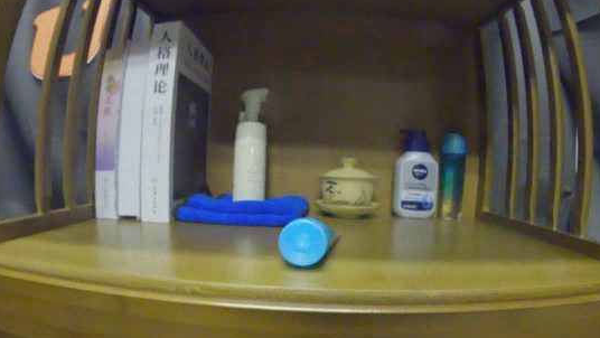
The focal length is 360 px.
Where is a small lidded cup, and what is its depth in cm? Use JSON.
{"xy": [348, 186], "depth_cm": 44.3}
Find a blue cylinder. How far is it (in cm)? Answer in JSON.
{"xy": [306, 243], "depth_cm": 22.3}
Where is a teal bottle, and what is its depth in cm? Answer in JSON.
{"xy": [452, 172], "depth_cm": 49.1}
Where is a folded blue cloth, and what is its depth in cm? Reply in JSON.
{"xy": [242, 208], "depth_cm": 38.7}
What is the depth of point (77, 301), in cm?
18.4
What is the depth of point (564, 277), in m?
0.19
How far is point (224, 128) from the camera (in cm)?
51.4
